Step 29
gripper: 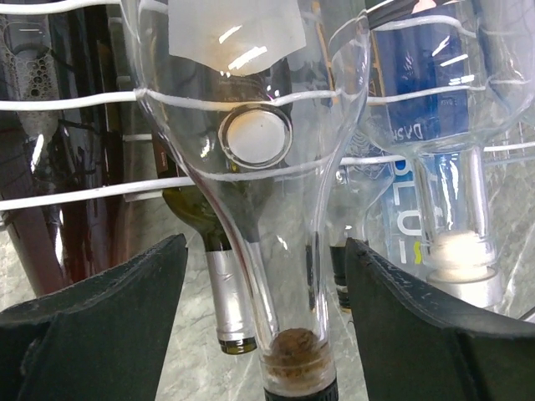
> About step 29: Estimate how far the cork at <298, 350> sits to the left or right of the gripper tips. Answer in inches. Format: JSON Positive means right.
{"right_in": 0.5}
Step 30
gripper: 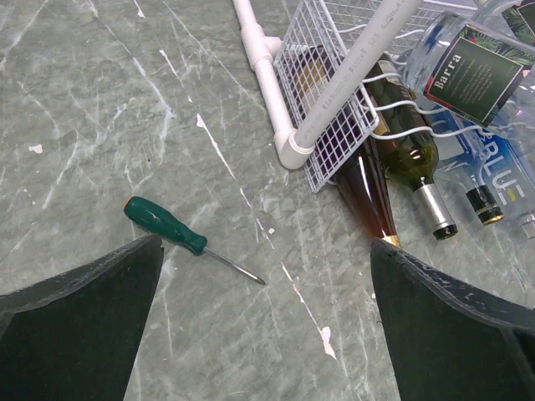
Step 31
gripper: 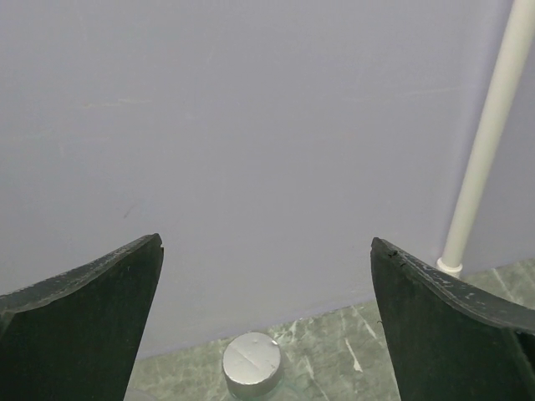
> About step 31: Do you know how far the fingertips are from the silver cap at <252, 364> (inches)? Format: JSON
{"estimate_in": 3.3}
